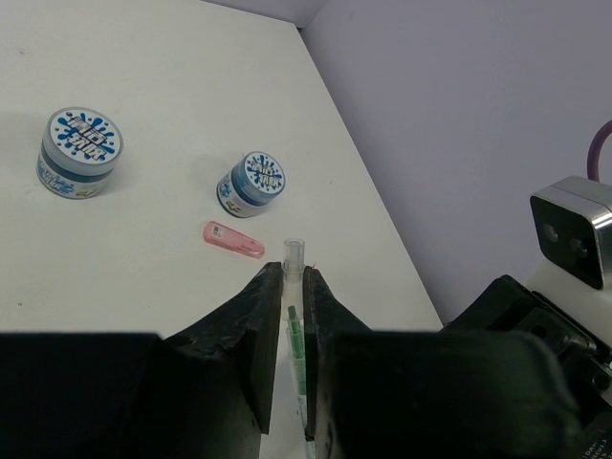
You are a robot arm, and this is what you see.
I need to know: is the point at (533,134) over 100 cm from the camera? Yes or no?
No
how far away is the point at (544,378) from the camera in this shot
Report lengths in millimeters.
32 mm
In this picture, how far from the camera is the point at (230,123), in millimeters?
565 mm
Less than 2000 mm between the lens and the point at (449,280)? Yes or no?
Yes
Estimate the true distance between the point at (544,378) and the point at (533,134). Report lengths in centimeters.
67.9 cm
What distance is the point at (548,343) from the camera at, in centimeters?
15.3 cm
